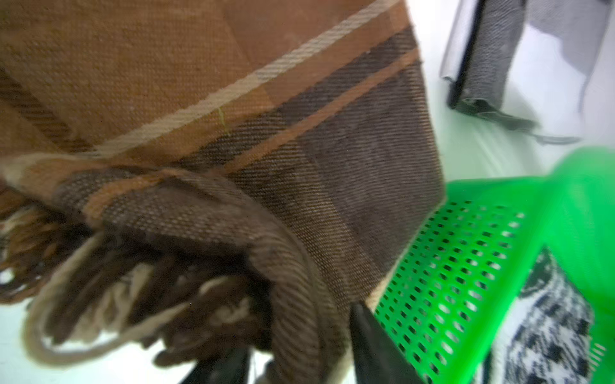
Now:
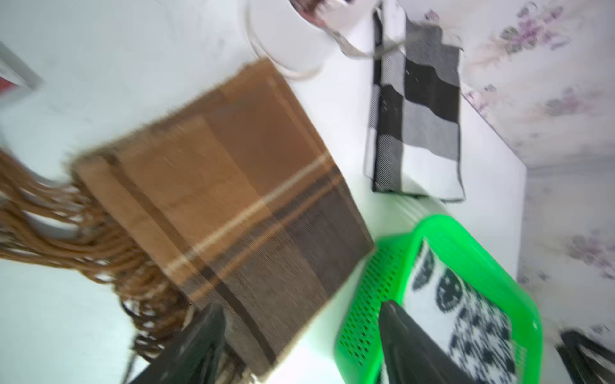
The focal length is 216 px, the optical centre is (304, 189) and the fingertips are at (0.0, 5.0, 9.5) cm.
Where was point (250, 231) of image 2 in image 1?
[227, 137]
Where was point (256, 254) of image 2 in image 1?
[237, 182]
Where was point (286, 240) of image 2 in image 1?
[299, 163]
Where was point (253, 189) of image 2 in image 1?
[237, 46]
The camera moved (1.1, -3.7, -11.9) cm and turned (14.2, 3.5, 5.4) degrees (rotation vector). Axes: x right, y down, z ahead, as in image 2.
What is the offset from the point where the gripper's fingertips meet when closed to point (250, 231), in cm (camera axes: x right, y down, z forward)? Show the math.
Same point in image 1: (227, 137)
Lens distortion: small
Without the rotation = (227, 137) rotated by (-14.2, -3.5, -5.4) degrees = (212, 199)
Shift in x = 212 - 250 = -38 px
Pixels from centre = 212 - 304 = -92 px
Depth = (focal length × move right - pixels from centre × move ahead) / shift = (216 × 1.1 - (-92) × (-11.9)) / (-38) = (237.6 - 1094.8) / (-38) = -857.2 / (-38) = 22.6 cm
Right of the camera ≈ -5.8 cm
Down from the camera ≈ 4.1 cm
Offset = (right, down, depth) - fingertips = (-5.8, 4.1, 22.6) - (0.0, 5.0, 9.5) = (-5.8, -0.9, 13.1) cm
If I closed now, would that point be between the fingertips? no
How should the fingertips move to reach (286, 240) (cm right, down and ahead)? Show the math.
Same point in image 1: (299, 163)
Lens distortion: small, but non-square pixels can throw off triangulation
Depth by eye ≈ 24.8 cm
Right of the camera ≈ -2.1 cm
Down from the camera ≈ 5.5 cm
Offset = (right, down, depth) - fingertips = (-2.1, 5.5, 24.8) - (0.0, 5.0, 9.5) = (-2.1, 0.5, 15.3) cm
If I closed now, would that point be between the fingertips? no
